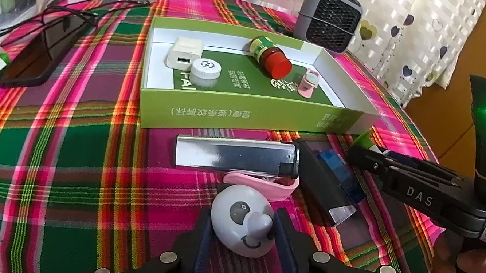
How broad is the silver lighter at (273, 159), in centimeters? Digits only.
1.9

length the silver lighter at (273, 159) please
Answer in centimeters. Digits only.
7.5

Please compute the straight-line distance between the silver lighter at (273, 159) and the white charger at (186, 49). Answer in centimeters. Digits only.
14.1

